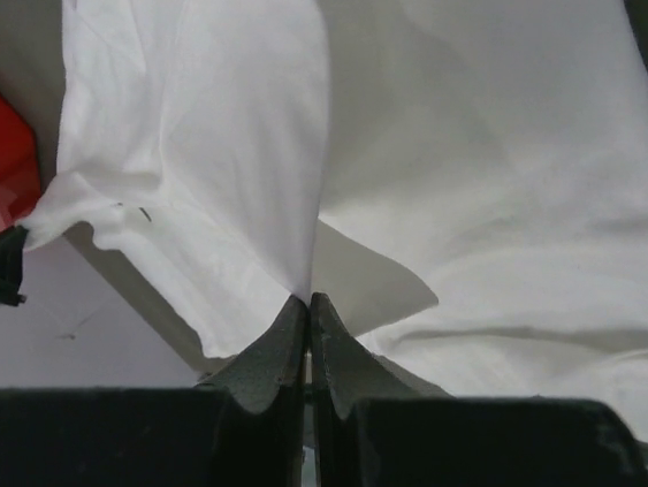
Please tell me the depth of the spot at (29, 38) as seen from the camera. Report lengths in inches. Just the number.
14.8
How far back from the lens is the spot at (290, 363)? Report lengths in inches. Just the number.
3.4
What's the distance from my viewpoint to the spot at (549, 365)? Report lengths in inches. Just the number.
9.4
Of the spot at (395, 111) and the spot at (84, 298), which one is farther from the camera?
spot at (84, 298)
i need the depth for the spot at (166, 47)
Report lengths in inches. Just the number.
10.2
